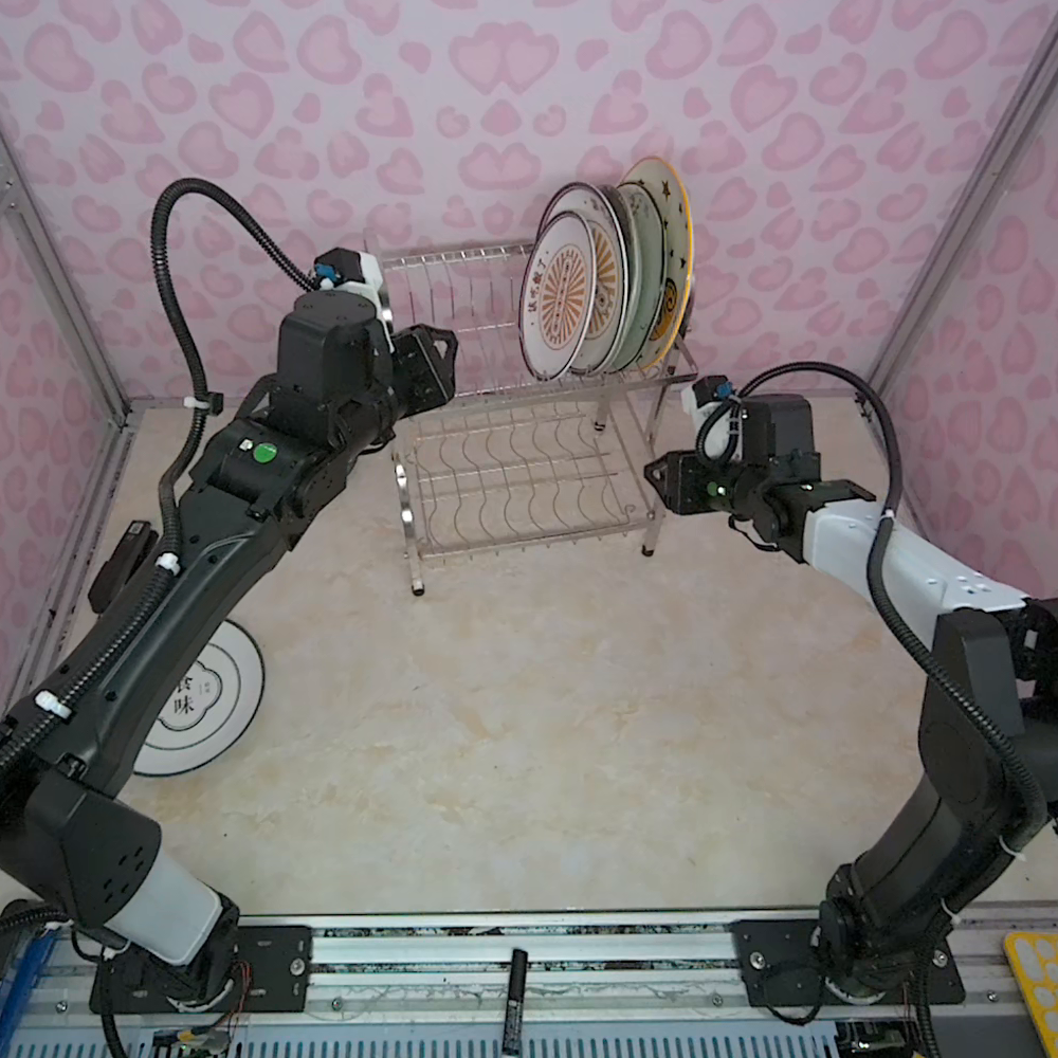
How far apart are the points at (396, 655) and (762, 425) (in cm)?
49.9
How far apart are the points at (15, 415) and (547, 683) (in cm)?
75.1
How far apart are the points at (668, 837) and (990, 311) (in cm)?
76.4
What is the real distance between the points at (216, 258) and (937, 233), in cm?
96.6
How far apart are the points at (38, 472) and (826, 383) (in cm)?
117.5
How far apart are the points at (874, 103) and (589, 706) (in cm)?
77.5
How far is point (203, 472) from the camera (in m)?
0.514
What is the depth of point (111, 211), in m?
1.015
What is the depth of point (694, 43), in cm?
87.8
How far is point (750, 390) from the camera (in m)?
0.821
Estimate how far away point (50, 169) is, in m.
0.968
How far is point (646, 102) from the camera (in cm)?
92.4
